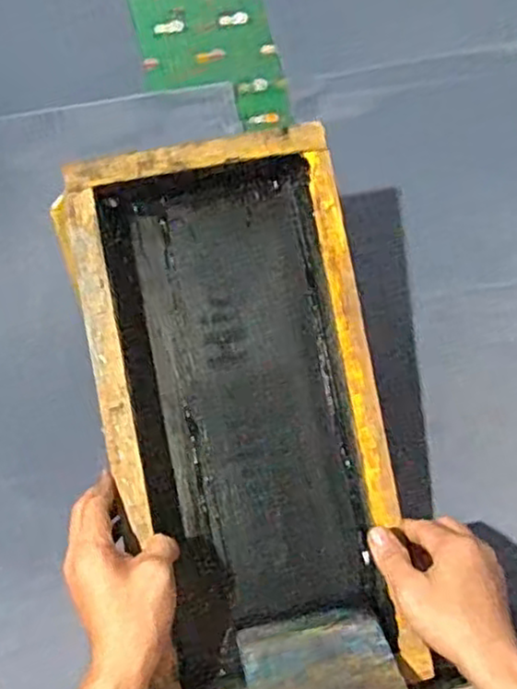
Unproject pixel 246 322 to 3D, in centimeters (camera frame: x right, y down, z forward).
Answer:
(-1.1, -1.7, 60.5)

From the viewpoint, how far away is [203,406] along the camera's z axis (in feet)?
1.912

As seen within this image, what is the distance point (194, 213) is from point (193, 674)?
1.242 feet

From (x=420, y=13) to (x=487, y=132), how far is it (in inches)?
7.17

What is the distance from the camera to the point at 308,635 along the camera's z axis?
0.519 m

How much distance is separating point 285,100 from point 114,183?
0.340 metres

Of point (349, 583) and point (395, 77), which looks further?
point (395, 77)

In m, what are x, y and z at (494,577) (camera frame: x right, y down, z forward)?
(0.164, 0.162, 0.479)

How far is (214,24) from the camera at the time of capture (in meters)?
0.893

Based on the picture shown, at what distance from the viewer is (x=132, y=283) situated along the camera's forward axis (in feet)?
1.954

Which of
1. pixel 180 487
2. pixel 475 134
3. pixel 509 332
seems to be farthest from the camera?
pixel 475 134

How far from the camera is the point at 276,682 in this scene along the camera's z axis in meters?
0.481

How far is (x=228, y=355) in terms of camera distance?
0.597 meters

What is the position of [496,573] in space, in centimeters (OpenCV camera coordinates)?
(16.8, 16.2, 48.5)

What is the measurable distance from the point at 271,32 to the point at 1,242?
1.376 ft

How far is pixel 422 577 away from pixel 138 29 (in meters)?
0.716

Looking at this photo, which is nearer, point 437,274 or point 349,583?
point 349,583

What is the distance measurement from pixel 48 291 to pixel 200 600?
348 millimetres

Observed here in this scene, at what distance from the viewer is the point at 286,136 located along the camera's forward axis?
23.46 inches

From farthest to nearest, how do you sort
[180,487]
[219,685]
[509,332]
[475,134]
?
[475,134] → [509,332] → [180,487] → [219,685]

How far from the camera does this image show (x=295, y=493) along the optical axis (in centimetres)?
57.5

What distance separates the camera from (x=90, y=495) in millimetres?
502

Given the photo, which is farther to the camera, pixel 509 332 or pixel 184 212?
pixel 509 332
